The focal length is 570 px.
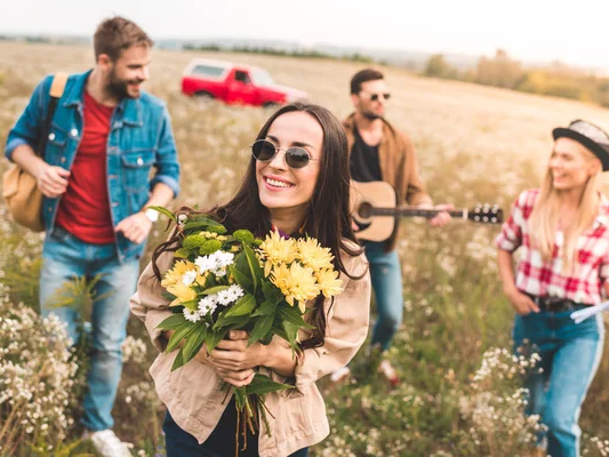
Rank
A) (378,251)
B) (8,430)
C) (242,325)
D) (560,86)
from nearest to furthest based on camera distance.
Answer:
(242,325) → (8,430) → (378,251) → (560,86)

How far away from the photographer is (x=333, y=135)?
2.31 m

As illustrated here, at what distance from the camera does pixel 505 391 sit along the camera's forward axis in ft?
12.4

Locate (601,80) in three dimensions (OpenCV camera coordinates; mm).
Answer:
(10298, -5130, 19720)

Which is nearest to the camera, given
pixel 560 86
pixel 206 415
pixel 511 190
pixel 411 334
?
pixel 206 415

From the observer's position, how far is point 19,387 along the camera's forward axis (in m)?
2.92

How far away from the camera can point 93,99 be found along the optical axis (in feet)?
12.1

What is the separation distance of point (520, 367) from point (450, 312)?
7.09 feet

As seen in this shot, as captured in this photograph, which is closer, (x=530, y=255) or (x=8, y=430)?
(x=8, y=430)

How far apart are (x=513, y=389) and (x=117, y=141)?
122 inches

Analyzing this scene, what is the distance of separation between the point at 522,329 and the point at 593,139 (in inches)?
51.4

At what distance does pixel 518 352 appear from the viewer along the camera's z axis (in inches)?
150

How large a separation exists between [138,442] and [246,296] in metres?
2.50

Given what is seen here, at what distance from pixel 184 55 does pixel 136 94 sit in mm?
50862

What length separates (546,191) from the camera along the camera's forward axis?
3.74 metres

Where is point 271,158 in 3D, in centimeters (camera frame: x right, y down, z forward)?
(-13, -28, 224)

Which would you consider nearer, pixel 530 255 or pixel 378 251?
pixel 530 255

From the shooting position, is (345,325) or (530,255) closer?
(345,325)

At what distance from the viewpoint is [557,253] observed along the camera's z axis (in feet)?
11.8

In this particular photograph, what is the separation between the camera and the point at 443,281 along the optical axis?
21.9 feet

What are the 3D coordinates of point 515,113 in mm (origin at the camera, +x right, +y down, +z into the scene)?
(9982, -5424, 26826)

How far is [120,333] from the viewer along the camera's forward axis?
3.68m

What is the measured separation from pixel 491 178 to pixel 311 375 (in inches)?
410
